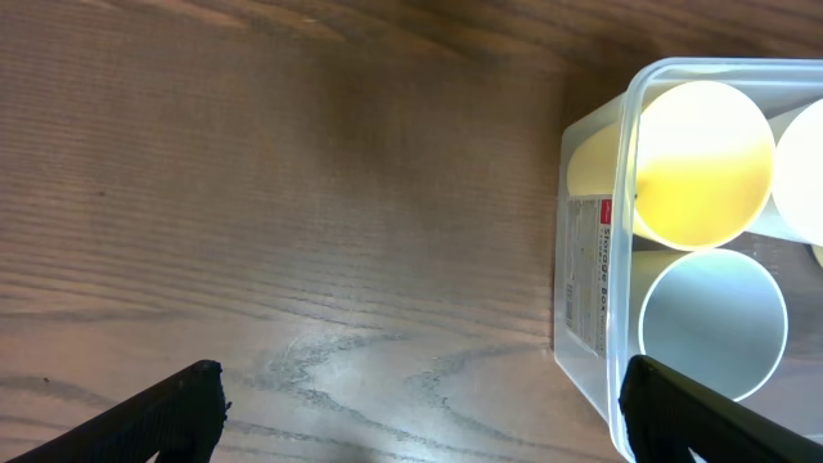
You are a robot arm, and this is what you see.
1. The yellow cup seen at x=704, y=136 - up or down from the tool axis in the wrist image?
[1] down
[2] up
2
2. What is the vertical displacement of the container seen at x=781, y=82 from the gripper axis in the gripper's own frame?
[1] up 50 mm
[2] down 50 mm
1
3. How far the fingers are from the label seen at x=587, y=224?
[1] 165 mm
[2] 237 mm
1
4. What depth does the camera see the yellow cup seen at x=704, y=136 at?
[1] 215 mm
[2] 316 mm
1
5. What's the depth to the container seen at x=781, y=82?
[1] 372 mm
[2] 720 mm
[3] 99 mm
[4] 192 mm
4
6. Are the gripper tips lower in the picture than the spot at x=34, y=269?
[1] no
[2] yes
2
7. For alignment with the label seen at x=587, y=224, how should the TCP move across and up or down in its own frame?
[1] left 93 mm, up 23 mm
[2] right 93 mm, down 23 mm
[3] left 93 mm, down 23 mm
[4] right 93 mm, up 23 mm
2
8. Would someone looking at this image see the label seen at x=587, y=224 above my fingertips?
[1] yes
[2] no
1
